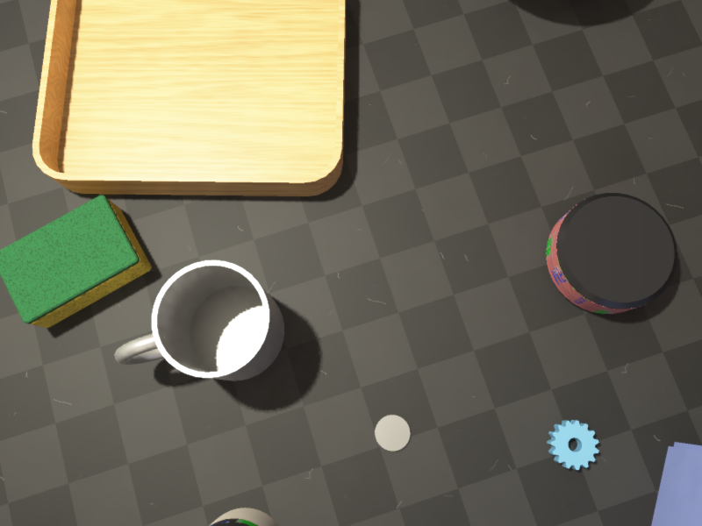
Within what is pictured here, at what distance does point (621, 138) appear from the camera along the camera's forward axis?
0.497 meters

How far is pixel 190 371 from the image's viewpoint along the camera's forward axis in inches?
15.06

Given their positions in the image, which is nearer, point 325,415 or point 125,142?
point 325,415

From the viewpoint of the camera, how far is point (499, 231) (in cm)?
48.3

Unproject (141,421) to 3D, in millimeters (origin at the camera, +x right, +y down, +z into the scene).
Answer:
(-152, 115, 457)

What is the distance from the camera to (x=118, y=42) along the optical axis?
517 mm

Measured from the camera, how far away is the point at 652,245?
443 mm

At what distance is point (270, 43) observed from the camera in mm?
515

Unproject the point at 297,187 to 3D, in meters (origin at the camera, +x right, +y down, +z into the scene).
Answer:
(-0.040, -0.057, 0.469)

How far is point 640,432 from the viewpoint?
451 mm

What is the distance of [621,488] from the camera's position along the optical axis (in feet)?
1.453

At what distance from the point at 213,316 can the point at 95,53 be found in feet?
0.793

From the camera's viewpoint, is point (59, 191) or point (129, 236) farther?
point (59, 191)

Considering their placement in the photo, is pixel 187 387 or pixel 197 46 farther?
pixel 197 46

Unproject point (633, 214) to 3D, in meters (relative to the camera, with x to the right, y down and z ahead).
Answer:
(0.201, -0.035, 0.448)

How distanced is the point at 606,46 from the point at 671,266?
0.195 m

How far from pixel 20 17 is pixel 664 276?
547 mm

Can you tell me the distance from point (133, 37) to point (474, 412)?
40.3cm

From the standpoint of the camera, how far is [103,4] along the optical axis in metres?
0.525

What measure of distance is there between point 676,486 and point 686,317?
0.123m

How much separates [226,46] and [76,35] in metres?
0.125
